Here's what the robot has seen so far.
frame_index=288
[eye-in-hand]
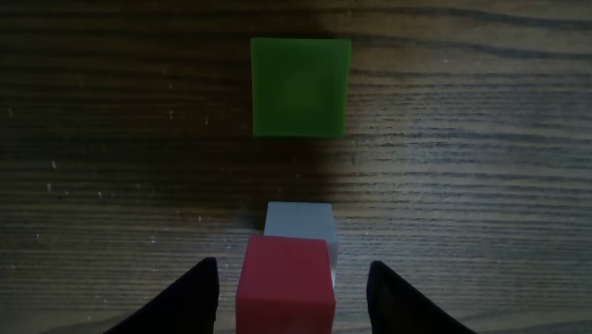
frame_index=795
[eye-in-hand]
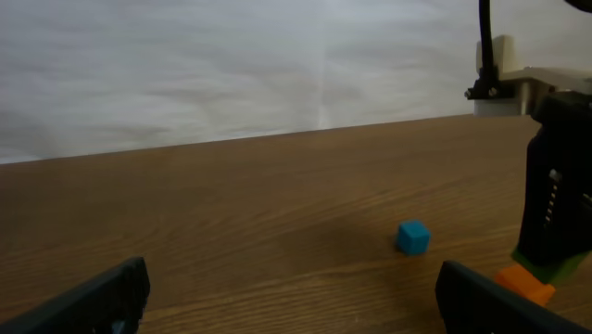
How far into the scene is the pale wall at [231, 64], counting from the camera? 22.5 in
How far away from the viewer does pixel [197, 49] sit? 21.4 in
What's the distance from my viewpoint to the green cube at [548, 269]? 8.1 in
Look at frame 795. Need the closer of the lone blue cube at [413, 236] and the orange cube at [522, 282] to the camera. the orange cube
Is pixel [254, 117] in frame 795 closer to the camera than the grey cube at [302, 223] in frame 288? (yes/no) no
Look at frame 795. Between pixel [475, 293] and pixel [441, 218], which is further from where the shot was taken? pixel [441, 218]
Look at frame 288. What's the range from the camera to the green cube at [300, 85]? 3.3 in
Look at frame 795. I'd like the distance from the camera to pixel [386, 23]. 24.4 in
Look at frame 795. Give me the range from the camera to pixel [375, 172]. 20.6 in
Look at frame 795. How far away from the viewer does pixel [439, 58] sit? 27.2 in
